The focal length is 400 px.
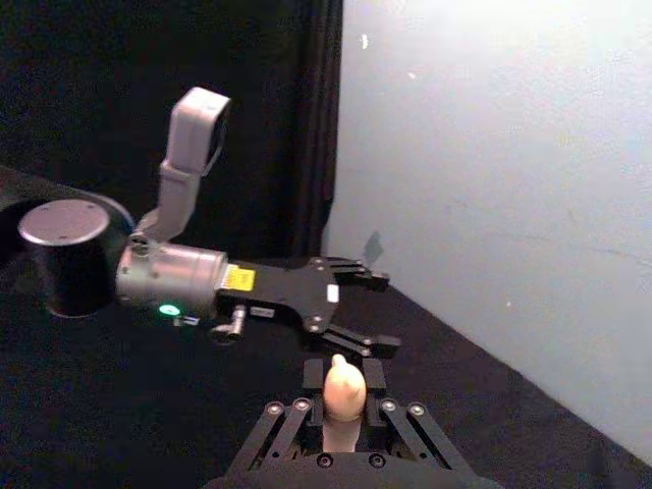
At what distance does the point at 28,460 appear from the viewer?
31.0cm

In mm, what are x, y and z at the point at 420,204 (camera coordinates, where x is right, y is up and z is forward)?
(163, 69, 681)

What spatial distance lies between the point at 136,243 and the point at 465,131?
47.7 centimetres

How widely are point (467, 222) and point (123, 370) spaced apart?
48.2 cm

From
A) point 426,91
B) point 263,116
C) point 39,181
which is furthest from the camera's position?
point 263,116

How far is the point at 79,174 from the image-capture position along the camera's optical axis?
2.645ft

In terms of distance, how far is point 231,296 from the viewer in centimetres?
31.8

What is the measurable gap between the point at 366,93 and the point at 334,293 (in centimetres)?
61.5

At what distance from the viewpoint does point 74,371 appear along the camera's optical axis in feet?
1.375

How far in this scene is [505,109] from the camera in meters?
0.516

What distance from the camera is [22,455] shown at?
1.028 ft

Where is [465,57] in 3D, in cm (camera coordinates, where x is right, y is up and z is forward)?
(20.4, 27.1, 57.6)

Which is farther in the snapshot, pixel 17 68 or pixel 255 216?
pixel 255 216

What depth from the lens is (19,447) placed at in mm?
320

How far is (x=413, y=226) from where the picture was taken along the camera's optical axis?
701mm

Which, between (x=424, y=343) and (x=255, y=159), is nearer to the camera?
(x=424, y=343)

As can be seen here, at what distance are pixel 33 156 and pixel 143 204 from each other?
21.3 centimetres
